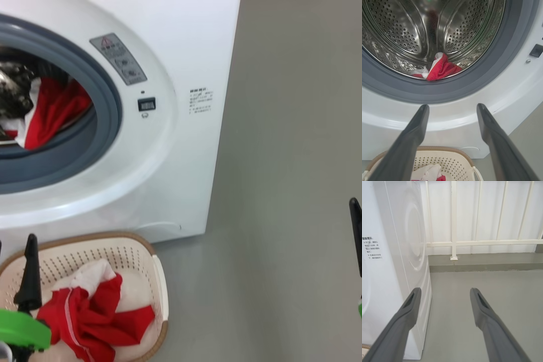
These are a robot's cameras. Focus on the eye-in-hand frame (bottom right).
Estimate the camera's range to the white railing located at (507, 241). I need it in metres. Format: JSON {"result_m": 1.2}
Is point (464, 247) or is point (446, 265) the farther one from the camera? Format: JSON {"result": "point (464, 247)"}
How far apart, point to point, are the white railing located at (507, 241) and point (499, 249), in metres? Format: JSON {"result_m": 0.2}
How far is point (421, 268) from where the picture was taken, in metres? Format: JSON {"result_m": 0.5}
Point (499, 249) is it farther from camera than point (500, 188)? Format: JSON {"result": true}
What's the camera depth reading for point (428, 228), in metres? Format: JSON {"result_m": 1.2}
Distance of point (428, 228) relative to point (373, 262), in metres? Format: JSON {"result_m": 1.1}
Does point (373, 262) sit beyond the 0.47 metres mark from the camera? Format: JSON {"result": false}
